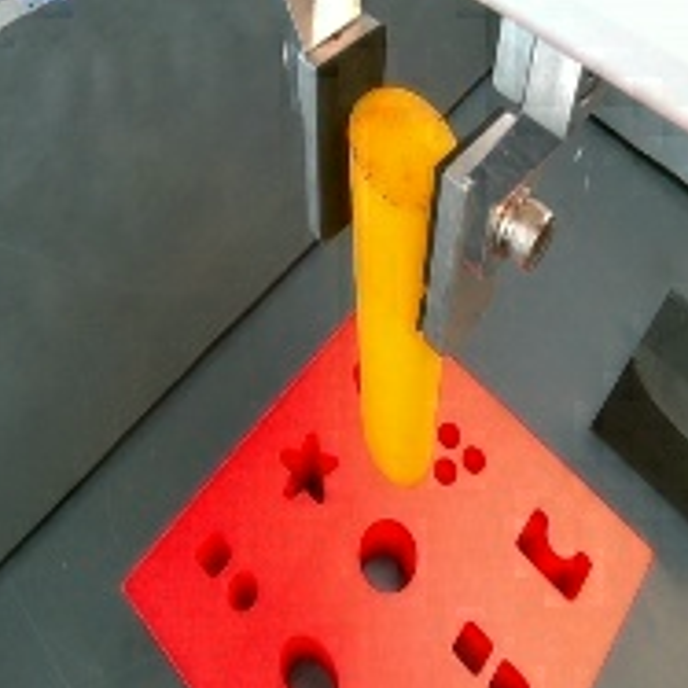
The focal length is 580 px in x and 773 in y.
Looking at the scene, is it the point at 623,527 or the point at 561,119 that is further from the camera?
the point at 623,527

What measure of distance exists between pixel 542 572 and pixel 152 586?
24.4 cm

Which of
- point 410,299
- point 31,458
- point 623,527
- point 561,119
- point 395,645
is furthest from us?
point 31,458

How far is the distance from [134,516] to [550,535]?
0.281 meters

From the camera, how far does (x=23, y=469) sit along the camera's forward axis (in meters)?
0.390

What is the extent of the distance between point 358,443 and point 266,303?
0.149 meters

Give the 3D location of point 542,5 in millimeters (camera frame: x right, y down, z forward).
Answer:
(26, -33, 74)

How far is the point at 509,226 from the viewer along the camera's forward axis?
0.115 m

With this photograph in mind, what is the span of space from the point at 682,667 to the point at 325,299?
0.326m

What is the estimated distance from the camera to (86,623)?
37.4 cm

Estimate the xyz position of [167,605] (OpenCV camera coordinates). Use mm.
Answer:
(-103, 114, 332)

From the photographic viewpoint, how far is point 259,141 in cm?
46.7

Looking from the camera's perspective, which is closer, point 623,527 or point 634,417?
point 623,527

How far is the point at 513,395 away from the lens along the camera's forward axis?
448mm

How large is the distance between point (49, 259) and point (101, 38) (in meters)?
0.118

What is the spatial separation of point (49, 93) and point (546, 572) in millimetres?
400

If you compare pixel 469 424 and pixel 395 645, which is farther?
pixel 469 424

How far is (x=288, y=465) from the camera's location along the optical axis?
0.381 metres

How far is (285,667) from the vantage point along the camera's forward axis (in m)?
0.333

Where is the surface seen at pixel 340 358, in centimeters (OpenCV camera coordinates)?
(-0.2, 0.8, 40.3)

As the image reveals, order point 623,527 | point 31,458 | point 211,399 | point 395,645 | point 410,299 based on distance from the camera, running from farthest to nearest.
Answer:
point 211,399
point 31,458
point 623,527
point 395,645
point 410,299

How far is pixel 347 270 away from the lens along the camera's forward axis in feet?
1.634

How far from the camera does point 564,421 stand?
440 millimetres
